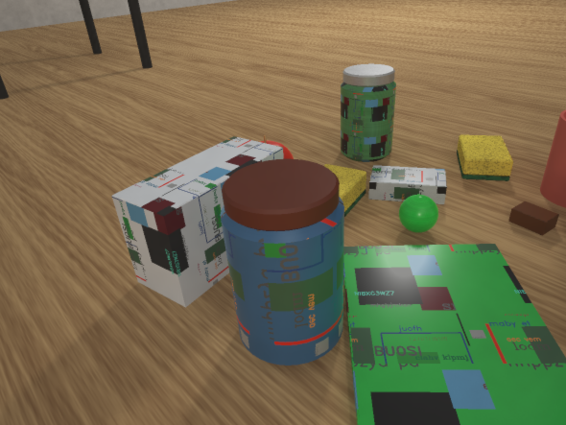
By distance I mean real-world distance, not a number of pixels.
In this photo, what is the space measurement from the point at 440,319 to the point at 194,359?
0.628 feet

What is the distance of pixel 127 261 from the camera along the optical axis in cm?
44.6

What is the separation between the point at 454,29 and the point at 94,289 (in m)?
1.54

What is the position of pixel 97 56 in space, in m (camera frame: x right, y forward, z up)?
(-0.625, 1.483, 0.526)

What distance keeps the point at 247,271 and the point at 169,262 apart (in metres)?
0.11

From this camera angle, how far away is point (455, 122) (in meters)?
0.73

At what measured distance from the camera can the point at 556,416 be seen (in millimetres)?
258

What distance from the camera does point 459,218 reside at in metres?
0.47

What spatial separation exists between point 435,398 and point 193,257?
0.703 ft

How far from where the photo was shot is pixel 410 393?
0.28 metres

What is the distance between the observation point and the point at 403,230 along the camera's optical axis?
1.512ft

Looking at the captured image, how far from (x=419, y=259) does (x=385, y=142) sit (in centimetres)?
24.8

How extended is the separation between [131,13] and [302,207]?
3.793 feet

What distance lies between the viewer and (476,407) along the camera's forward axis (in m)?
0.27

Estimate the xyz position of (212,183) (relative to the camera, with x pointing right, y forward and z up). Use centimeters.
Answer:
(-6.0, 37.3, 2.5)

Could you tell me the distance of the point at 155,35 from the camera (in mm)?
1833

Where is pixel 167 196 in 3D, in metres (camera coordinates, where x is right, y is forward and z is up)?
(-0.095, 0.359, 0.013)

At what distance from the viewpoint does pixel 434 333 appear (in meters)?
0.32
